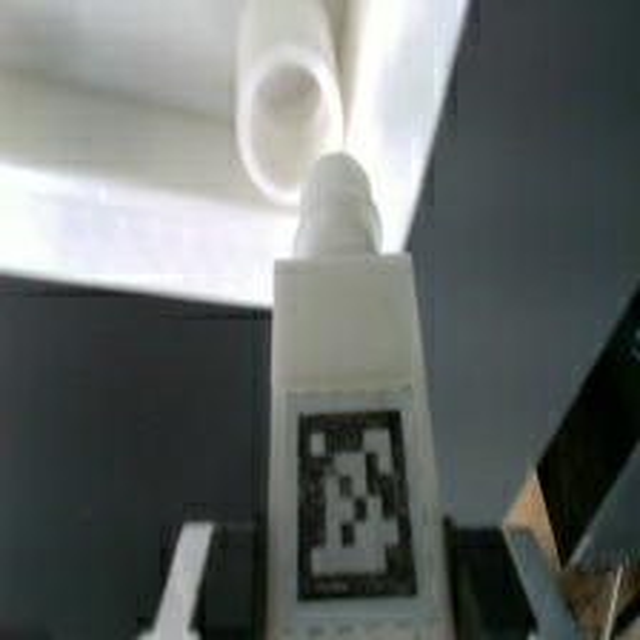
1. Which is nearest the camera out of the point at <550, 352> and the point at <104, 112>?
the point at <104, 112>
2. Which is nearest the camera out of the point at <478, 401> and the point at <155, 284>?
the point at <155, 284>
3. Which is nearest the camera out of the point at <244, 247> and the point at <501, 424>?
the point at <244, 247>
